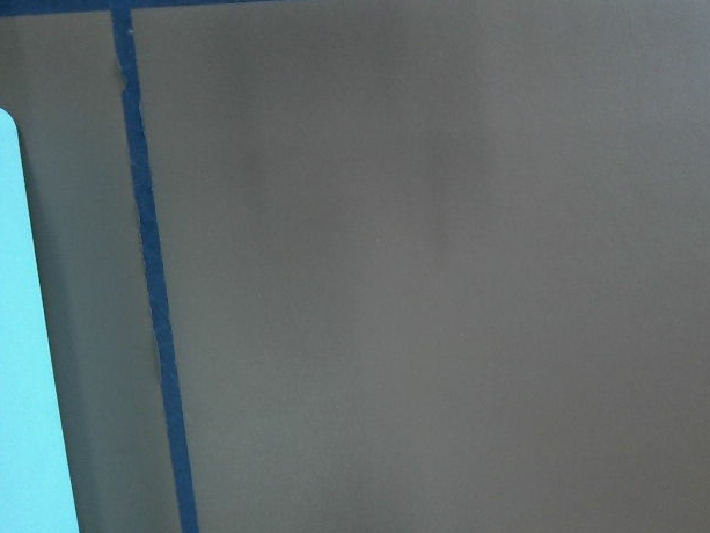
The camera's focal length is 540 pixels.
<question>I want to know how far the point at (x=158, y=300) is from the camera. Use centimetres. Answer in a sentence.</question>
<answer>The point at (x=158, y=300) sits 30 centimetres from the camera.</answer>
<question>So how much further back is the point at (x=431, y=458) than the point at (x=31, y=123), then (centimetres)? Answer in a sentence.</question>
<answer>The depth of the point at (x=431, y=458) exceeds that of the point at (x=31, y=123) by 4 centimetres.</answer>
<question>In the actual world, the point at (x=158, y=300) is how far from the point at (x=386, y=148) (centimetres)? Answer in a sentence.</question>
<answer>The segment joining the point at (x=158, y=300) and the point at (x=386, y=148) has a length of 15 centimetres.</answer>
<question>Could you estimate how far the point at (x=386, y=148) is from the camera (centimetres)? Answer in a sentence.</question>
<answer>Along the camera's viewing axis, the point at (x=386, y=148) is 30 centimetres out.</answer>
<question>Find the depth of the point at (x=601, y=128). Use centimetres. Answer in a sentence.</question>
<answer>The camera is separated from the point at (x=601, y=128) by 31 centimetres.</answer>
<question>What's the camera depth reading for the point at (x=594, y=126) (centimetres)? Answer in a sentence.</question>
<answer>From where the picture was taken, the point at (x=594, y=126) is about 31 centimetres away.</answer>
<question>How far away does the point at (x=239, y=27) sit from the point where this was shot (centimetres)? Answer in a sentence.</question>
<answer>Measured from the camera, the point at (x=239, y=27) is 29 centimetres away.</answer>
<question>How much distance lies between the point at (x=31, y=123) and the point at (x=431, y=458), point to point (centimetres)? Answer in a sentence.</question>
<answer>The 3D distance between the point at (x=31, y=123) and the point at (x=431, y=458) comes to 29 centimetres.</answer>
